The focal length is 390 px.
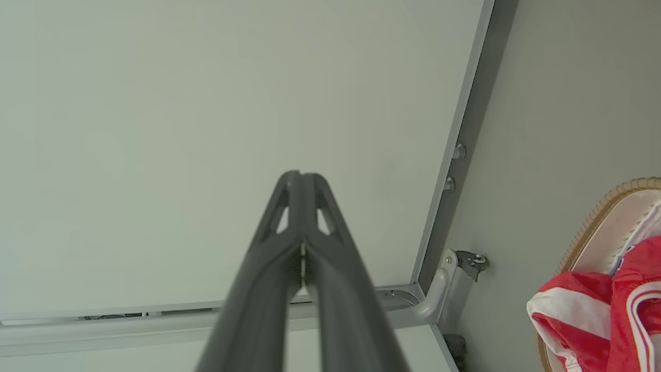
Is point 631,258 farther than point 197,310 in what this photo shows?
No

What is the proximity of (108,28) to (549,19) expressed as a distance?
2.423 ft

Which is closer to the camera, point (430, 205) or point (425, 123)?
point (425, 123)

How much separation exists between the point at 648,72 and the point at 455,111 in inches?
13.33

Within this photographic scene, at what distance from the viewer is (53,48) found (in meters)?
0.584

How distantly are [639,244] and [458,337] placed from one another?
2.213 feet

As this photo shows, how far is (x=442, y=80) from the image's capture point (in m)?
0.784

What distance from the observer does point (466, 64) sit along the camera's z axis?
30.42 inches

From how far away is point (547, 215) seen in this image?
0.722m

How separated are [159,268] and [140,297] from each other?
0.109m

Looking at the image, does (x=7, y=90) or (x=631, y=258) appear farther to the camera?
(x=7, y=90)

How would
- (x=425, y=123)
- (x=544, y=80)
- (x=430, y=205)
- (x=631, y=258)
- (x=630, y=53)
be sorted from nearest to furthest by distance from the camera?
(x=631, y=258) → (x=630, y=53) → (x=544, y=80) → (x=425, y=123) → (x=430, y=205)

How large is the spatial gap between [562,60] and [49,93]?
2.822ft

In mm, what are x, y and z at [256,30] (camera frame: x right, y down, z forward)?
(-128, -272, 670)

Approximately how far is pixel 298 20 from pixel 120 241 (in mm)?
599

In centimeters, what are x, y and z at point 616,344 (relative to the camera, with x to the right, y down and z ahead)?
(28.9, 16.1, 41.7)

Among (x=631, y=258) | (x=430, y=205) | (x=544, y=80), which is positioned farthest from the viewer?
(x=430, y=205)

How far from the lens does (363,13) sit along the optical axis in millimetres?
685

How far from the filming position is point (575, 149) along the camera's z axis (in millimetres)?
654

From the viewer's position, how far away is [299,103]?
76.1cm

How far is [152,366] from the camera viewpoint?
0.841 metres

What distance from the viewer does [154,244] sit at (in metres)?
0.850

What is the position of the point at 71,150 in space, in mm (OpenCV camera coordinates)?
(-480, -68, 682)
